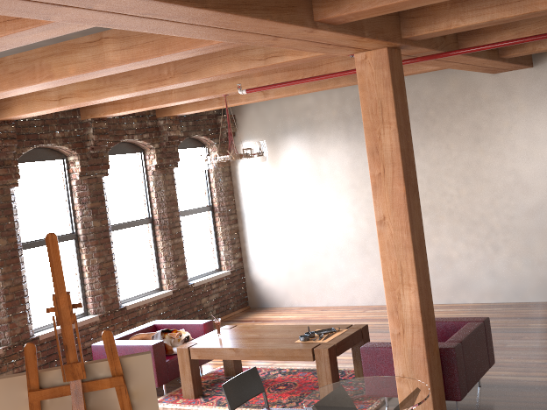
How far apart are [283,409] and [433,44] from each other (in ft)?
11.0

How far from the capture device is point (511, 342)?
853cm

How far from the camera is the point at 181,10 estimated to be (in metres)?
3.69

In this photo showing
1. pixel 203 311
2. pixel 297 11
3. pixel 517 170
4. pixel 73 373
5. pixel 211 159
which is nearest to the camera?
pixel 73 373

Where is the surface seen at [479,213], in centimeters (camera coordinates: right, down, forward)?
(282, 11, 1054)

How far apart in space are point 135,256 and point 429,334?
546cm

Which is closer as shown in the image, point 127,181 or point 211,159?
point 211,159

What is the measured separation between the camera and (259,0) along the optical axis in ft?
13.7

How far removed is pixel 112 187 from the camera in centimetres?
1047

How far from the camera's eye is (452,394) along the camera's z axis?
644 centimetres

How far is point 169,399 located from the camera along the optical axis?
318 inches

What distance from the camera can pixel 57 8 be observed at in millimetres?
3338

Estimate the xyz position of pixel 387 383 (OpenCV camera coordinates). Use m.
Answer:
(0.67, 1.05, 4.63)

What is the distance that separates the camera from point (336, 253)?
11736 millimetres

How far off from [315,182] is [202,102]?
90.0 inches

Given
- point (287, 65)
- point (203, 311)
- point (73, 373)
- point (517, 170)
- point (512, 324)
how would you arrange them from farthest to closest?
point (203, 311) > point (517, 170) > point (512, 324) > point (287, 65) > point (73, 373)

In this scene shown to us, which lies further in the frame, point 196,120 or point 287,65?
point 196,120

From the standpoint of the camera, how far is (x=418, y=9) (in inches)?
230

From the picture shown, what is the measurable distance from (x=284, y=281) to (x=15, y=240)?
4.70 meters

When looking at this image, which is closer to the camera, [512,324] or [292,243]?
[512,324]

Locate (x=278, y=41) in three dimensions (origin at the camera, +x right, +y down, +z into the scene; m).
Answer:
(0.03, -1.07, 5.05)

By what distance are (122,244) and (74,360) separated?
7.29m

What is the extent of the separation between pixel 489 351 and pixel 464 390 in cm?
84
